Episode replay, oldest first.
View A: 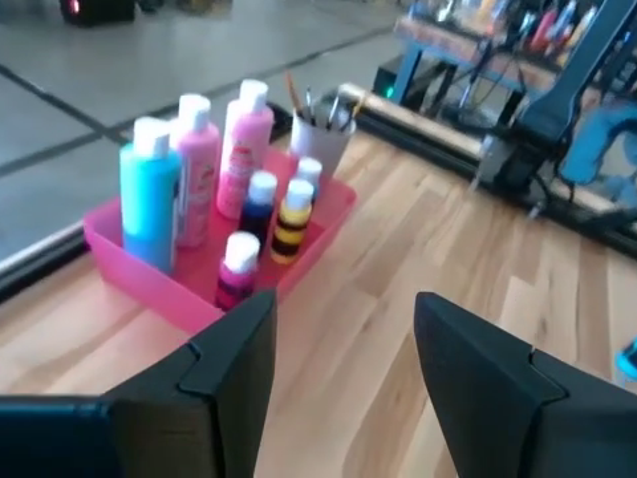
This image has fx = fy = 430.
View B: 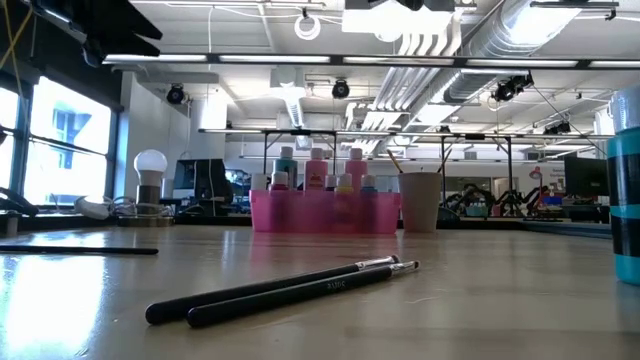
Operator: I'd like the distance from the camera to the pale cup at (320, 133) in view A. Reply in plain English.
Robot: Depth: 0.533 metres.
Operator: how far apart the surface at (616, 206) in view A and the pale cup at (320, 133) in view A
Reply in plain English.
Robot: approx 0.602 metres
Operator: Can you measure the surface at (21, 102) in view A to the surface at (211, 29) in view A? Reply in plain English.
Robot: Best guess: 1.928 metres.
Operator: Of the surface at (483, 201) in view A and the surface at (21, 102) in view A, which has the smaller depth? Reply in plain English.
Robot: It's the surface at (483, 201) in view A.
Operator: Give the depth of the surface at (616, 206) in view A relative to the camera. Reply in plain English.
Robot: About 0.788 metres.
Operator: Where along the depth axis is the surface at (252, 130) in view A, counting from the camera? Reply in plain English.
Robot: It's 0.455 metres away.
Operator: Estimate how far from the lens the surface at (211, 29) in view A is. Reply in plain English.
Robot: 3.614 metres from the camera.
